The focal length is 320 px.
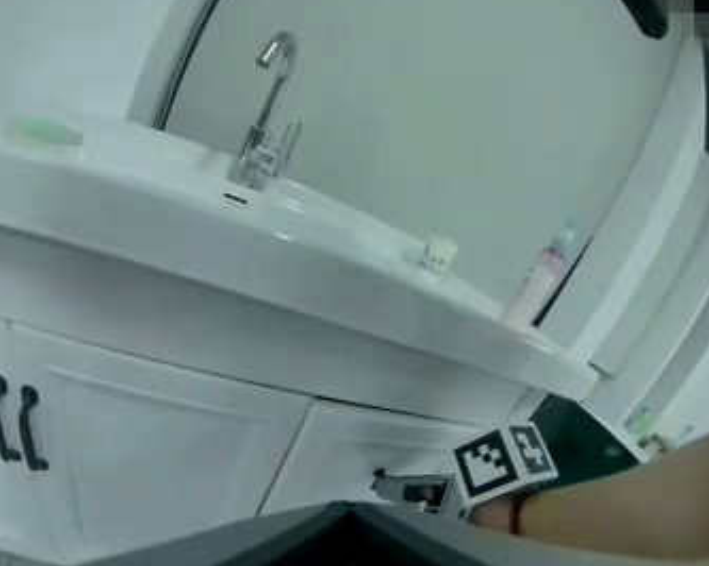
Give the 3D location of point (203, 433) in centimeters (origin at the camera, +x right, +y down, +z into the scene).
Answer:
(-15.4, 14.7, 28.1)

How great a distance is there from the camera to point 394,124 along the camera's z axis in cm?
87.2

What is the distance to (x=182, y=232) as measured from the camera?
184 millimetres

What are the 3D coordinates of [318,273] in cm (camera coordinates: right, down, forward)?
(-2.4, -0.7, 21.8)

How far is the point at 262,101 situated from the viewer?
75.9cm

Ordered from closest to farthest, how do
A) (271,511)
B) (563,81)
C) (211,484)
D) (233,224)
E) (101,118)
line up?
(233,224) < (211,484) < (271,511) < (101,118) < (563,81)

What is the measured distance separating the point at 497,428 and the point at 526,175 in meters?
1.033

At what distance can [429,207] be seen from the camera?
0.992 m

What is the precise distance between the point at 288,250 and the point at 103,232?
0.116 metres

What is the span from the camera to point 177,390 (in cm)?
25.7

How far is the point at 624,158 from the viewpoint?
113.5 cm

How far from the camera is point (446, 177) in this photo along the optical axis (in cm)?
96.9

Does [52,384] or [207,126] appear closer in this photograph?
[52,384]

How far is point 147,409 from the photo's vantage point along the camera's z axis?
25.5cm

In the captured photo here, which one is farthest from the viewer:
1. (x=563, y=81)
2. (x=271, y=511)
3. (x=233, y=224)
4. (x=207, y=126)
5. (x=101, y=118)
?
(x=563, y=81)

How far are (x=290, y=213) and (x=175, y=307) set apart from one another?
1.344 ft

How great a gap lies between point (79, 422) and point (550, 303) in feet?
5.136

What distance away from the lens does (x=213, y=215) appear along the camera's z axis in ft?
0.612

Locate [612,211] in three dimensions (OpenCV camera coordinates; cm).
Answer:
(109.2, -35.0, 118.7)

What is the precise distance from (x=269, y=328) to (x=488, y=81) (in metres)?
1.024

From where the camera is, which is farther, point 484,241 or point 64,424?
point 484,241

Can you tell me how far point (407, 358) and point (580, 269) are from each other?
1314 millimetres

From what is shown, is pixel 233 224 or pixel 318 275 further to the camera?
pixel 318 275
